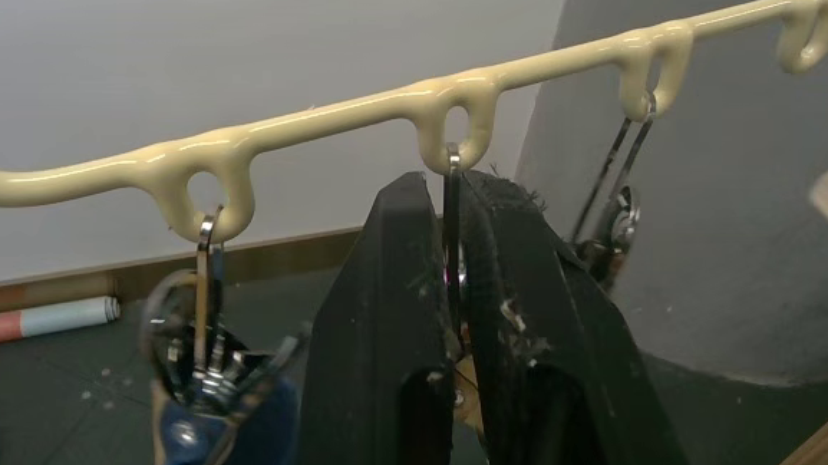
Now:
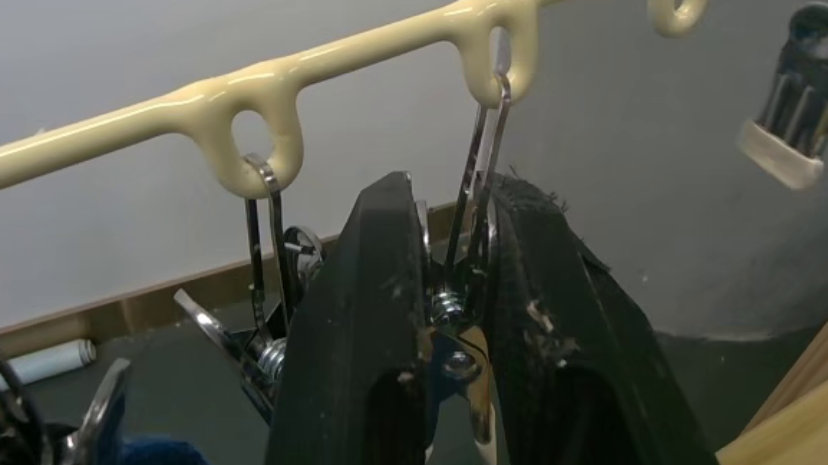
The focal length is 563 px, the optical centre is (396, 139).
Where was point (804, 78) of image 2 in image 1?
out of view
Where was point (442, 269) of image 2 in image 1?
on the gripper
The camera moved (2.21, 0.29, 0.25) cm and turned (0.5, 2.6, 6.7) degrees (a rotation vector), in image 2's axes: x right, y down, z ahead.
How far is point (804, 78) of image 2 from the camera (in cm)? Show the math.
Same point in image 1: out of view, so can't triangulate
Estimated depth ≈ 14.6 cm
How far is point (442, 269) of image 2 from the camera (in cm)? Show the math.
Same point in image 1: it moves with the camera, so can't triangulate
Estimated depth ≈ 9.2 cm
